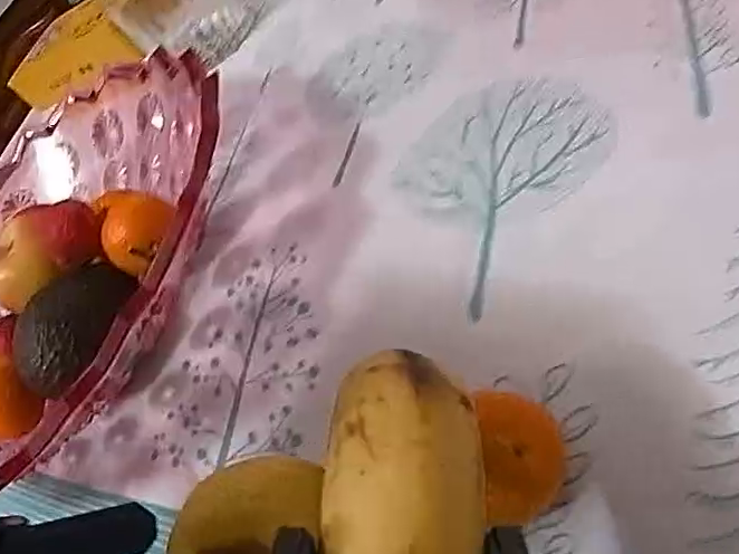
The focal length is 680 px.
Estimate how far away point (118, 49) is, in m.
0.509
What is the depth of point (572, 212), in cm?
24.7
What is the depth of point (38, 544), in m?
0.187
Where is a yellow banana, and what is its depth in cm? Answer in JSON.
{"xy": [403, 497], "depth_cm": 11.4}
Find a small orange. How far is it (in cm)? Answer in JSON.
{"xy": [520, 437], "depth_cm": 19.0}
